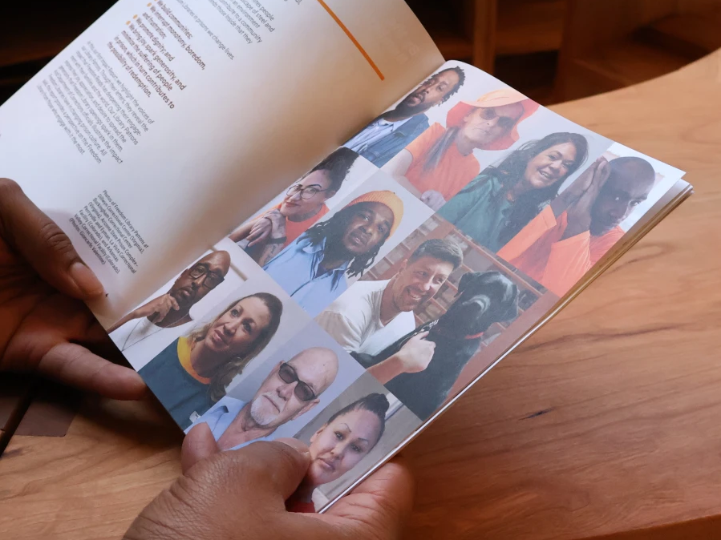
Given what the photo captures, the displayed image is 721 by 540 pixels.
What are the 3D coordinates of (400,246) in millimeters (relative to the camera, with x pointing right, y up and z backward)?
(25, 15, -574)

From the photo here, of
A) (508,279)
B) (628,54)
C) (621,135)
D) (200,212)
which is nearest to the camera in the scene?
(508,279)

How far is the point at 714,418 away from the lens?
1.85 ft

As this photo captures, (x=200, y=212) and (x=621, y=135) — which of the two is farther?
(x=621, y=135)

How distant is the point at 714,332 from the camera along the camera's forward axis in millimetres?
629

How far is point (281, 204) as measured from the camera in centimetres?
63

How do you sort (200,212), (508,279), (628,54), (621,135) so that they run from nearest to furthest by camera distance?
(508,279)
(200,212)
(621,135)
(628,54)

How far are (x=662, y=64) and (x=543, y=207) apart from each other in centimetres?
134

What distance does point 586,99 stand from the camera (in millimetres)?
921

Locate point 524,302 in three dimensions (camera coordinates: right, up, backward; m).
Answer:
(0.09, -0.02, -0.52)

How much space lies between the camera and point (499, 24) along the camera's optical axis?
244cm

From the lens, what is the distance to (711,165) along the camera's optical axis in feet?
2.67

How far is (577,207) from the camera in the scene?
1.77 ft

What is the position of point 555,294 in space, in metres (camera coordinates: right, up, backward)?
(0.11, -0.01, -0.51)

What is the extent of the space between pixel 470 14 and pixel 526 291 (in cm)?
192

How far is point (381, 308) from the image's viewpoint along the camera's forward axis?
21.8 inches

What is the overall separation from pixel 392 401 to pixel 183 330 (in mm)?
150

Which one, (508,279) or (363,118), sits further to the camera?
(363,118)

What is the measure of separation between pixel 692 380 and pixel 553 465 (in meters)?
0.12

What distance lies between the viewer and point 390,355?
1.74 feet

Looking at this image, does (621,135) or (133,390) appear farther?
(621,135)

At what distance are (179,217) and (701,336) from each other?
356 millimetres

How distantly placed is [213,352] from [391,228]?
0.13 meters
